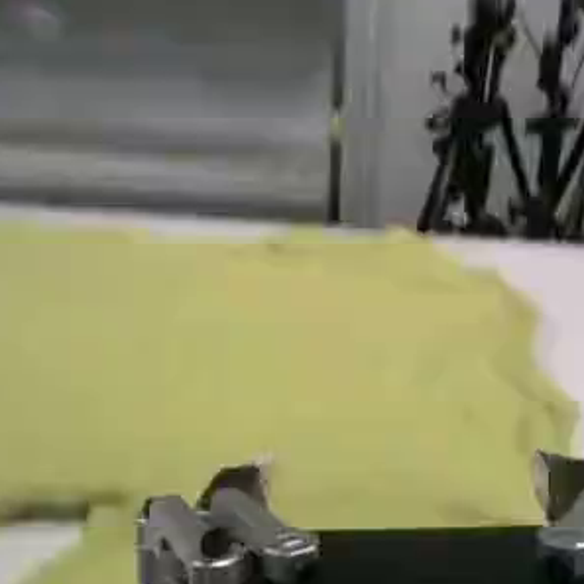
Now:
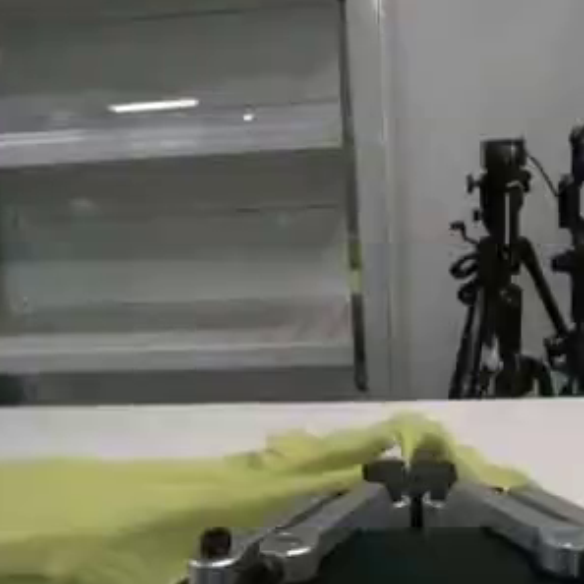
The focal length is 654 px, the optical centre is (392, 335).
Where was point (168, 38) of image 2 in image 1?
out of view
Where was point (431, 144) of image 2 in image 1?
out of view
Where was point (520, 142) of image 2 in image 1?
out of view
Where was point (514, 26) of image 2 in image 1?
out of view
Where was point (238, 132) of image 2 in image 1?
out of view
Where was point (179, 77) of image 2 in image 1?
out of view
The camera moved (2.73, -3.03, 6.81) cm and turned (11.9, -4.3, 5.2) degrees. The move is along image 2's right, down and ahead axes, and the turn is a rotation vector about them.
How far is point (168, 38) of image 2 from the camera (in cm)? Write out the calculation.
Same point in image 1: out of view, so can't triangulate
Depth ≈ 142.2 cm
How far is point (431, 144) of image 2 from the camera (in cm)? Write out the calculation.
Same point in image 1: out of view, so can't triangulate
Depth ≈ 158.6 cm
